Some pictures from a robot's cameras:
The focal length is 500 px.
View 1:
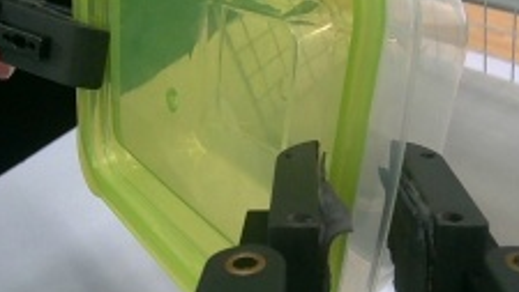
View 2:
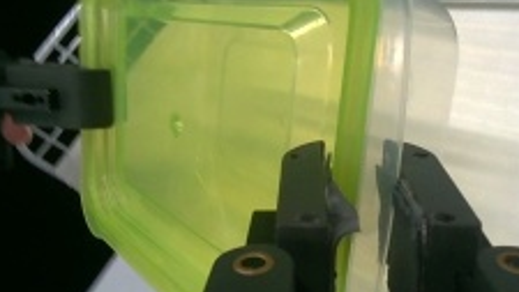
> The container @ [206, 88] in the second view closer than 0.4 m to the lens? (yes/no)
Yes
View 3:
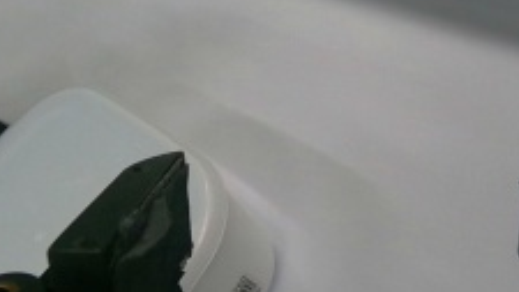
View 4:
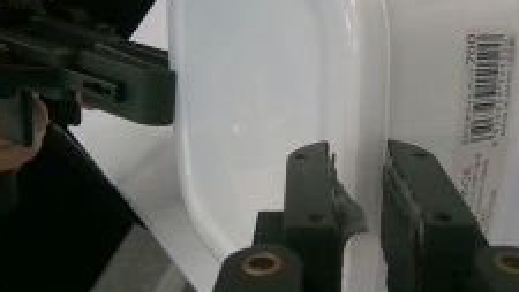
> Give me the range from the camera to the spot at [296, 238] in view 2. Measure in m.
Around 0.072 m
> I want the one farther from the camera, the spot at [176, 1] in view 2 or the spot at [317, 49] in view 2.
The spot at [176, 1] in view 2
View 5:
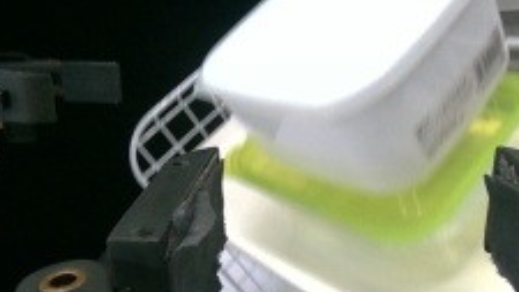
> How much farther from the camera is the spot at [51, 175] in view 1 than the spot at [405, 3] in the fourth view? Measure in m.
0.403 m
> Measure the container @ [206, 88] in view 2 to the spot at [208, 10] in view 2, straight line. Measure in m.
Around 0.028 m
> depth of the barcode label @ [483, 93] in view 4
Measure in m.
Around 0.145 m
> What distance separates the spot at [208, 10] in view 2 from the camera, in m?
Around 0.179 m
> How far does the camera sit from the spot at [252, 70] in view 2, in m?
Around 0.173 m
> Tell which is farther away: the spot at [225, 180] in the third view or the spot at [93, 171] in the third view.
The spot at [225, 180] in the third view
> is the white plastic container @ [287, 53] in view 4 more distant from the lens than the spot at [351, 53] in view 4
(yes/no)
Yes
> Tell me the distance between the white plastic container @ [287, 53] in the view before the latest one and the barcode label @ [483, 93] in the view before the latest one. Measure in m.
Around 0.060 m
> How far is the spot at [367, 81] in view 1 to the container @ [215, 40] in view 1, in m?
Around 0.102 m
